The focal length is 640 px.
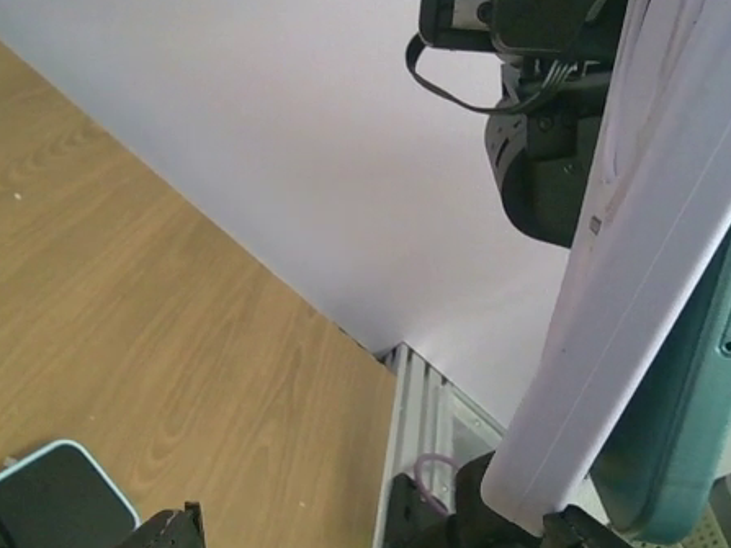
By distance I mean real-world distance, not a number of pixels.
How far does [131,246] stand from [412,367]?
36.1 cm

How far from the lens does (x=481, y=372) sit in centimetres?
79.0

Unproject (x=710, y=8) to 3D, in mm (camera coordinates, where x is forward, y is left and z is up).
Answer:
(75, -39, 30)

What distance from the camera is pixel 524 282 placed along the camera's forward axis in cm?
72.2

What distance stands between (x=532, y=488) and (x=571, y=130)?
0.202 meters

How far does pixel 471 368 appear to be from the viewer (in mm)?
789

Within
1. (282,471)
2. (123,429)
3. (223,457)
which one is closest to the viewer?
(123,429)

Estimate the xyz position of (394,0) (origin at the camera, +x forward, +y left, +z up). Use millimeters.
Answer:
(600, -27, 248)

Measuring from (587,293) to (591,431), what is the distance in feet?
0.065

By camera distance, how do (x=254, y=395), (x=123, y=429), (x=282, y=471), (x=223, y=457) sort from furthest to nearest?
(x=254, y=395) > (x=282, y=471) > (x=223, y=457) > (x=123, y=429)

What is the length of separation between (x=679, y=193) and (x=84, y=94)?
699 mm

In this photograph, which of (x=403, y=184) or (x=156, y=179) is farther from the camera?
(x=403, y=184)

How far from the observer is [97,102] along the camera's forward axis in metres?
0.671

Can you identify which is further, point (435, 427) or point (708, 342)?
point (435, 427)

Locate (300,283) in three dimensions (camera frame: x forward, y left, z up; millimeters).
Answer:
(752, 76, -12)

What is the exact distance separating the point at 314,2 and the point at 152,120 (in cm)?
20.8

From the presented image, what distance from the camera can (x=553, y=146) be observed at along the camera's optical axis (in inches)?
10.66

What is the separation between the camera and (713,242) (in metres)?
0.075

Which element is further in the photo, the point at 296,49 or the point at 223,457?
the point at 296,49

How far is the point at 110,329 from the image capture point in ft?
1.547

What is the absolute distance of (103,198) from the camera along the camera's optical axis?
56.3 centimetres

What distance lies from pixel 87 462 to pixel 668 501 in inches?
14.43

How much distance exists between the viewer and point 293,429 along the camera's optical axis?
546mm
